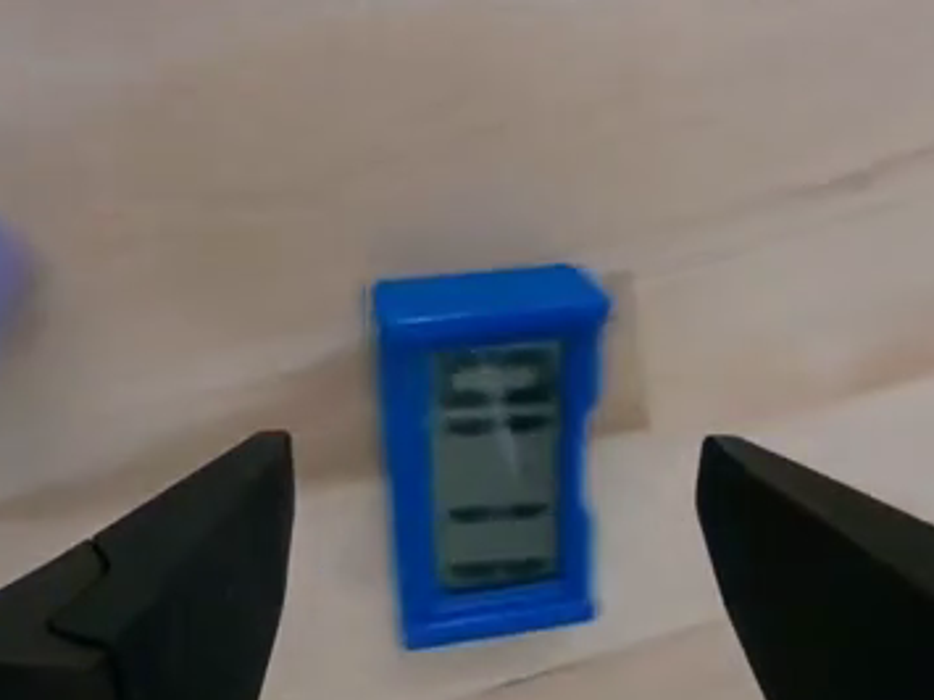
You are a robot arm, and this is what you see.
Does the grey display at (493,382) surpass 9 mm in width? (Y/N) Y
